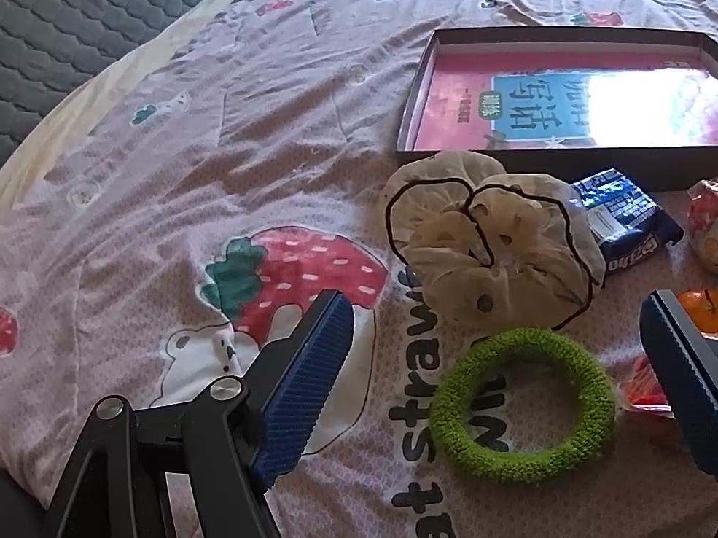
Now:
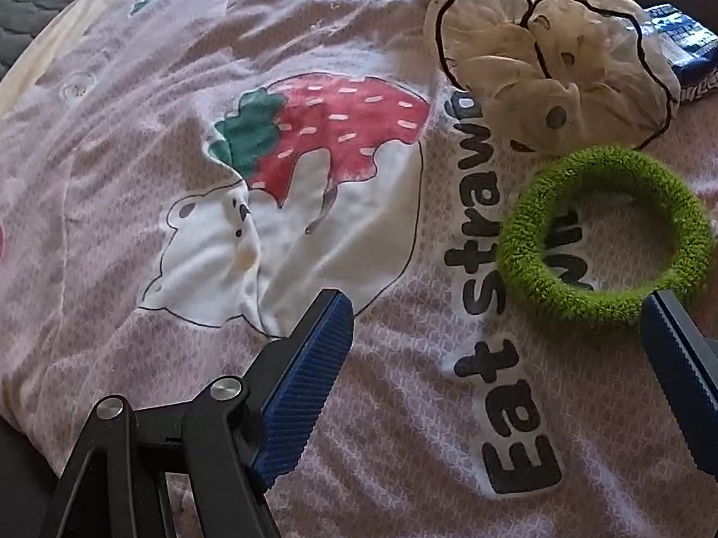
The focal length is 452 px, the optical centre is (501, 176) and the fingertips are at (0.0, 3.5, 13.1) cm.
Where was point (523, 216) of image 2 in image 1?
[450, 389]
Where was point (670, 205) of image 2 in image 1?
[579, 382]
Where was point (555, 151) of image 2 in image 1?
[487, 328]
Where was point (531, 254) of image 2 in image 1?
[454, 420]
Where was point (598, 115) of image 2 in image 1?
[528, 292]
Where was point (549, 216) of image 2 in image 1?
[476, 386]
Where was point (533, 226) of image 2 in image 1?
[457, 398]
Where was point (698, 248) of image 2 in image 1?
[596, 422]
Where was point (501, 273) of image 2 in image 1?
[431, 432]
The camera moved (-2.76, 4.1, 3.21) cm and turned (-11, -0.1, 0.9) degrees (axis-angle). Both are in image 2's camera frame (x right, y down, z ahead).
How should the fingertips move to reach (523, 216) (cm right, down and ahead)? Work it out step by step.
Match in image 1: (450, 389)
Lens distortion: too large to triangulate
Estimated depth ≈ 15.6 cm
Right of the camera = (x - centre x) × depth / focal length = (523 - 501) × 15.6 / 452 = 0.8 cm
Down from the camera = (y - centre y) × depth / focal length = (216 - 176) × 15.6 / 452 = 1.4 cm
From the fingertips = (right, down, depth) - fingertips = (0.8, 1.4, 15.6) - (0.0, 3.5, 13.1) = (0.8, -2.1, 2.5) cm
Between the fingers? no
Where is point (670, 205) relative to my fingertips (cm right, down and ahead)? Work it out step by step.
Match in image 1: (579, 382)
Lens distortion: significant, but it mostly cancels in the depth
With the camera's turn undone = (579, 382) rotated by (11, 0.1, -0.9) degrees = (577, 283)
Parallax in x = 577 - 670 = -93 px
Pixels from centre = 577 - 501 = 76 px
Depth = (focal length × move right - pixels from centre × move ahead) / parallax = (452 × (-2.76) - 76 × 3.21) / (-93) = (-1247.52 - 243.96) / (-93) = -1491.48 / (-93) = 16.0 cm
Right of the camera ≈ 6.3 cm
Down from the camera ≈ 1.1 cm
From the fingertips = (right, down, depth) - fingertips = (6.3, 1.1, 16.0) - (0.0, 3.5, 13.1) = (6.3, -2.4, 2.9) cm
Between the fingers? no
